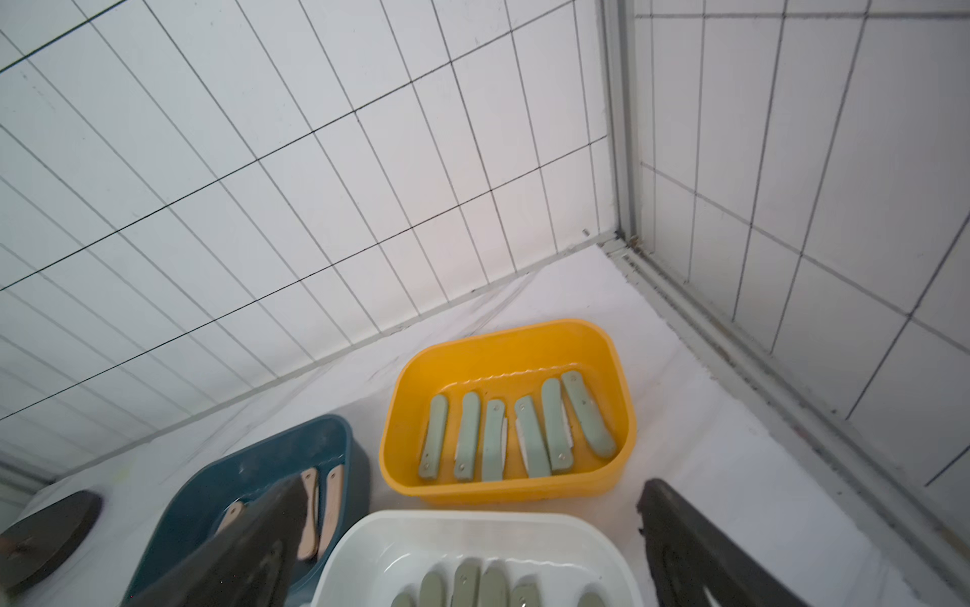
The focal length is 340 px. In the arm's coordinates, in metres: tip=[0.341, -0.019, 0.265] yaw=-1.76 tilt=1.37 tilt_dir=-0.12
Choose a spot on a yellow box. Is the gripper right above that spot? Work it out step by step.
Yellow box: pixel (503, 363)
Where the gripper would land: below the picture
Offset right in the picture ≈ -0.038 m
Offset up in the picture ≈ 0.240 m
Picture right, in the arm's axes = (cos(yaw), sin(yaw)) = (cos(-1.76), sin(-1.76)) = (-0.188, -0.982)
Picture up, in the arm's axes = (-sin(yaw), cos(yaw)) = (0.982, -0.188)
Move = offset right × picture right + offset up × picture up = -0.038 × (-0.188, -0.982) + 0.240 × (0.982, -0.188) = (0.243, -0.008) m
Goal = tip + move = (0.341, -0.019) + (0.243, -0.008) = (0.584, -0.027) m
Distance to move = √(0.243² + (-0.008)²) = 0.243 m
Lined up (within 0.02 m)? 0.243 ≥ 0.02, so no
